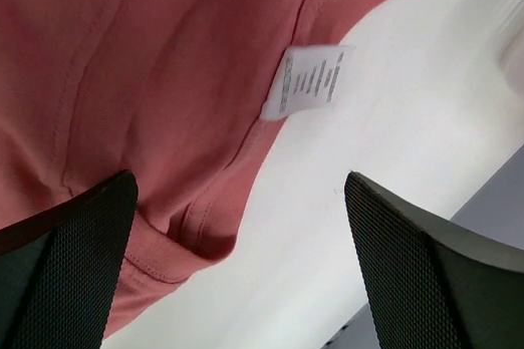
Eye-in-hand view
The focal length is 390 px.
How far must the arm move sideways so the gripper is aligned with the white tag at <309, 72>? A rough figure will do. 3 centimetres to the right.
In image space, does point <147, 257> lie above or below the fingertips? In the camera image, point <147, 257> is below the fingertips.
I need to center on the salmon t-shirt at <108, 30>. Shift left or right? Left.
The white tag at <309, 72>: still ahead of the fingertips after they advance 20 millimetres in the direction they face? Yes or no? Yes.
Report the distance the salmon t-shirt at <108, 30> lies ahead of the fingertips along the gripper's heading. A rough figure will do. 1 centimetre.
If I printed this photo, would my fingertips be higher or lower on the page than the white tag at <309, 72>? In the photo, the fingertips appear lower than the white tag at <309, 72>.
